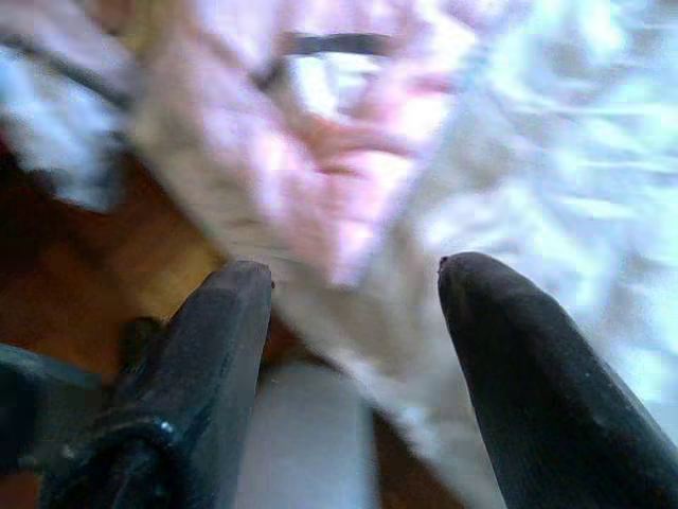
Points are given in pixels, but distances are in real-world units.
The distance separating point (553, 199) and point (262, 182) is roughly 15.2 cm.
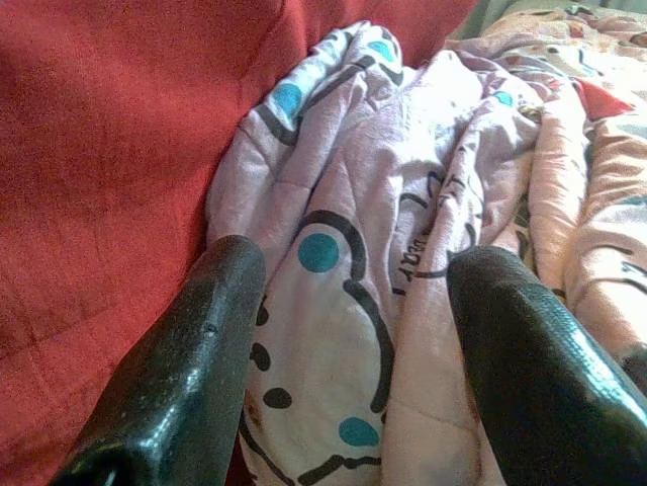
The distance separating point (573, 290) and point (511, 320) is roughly 16.0 cm.
